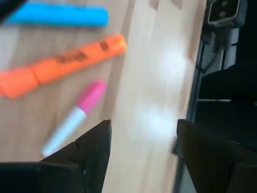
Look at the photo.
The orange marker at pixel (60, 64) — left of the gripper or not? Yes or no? Yes.
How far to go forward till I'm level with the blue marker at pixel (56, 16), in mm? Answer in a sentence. In the pointing direction, the distance still to close between the jaws and the blue marker at pixel (56, 16) is 68 millimeters.
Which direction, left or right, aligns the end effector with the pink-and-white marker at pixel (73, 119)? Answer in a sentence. With respect to the fingers, the pink-and-white marker at pixel (73, 119) is located on the left.
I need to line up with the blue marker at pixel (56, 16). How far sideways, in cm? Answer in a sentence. Taken left-right from the claw, the blue marker at pixel (56, 16) is located 7.4 centimeters to the left.
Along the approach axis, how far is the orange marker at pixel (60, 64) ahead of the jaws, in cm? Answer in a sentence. The fingertips would draw even with the orange marker at pixel (60, 64) after a forward move of 6.7 centimeters.
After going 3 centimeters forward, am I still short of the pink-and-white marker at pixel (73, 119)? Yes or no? Yes.
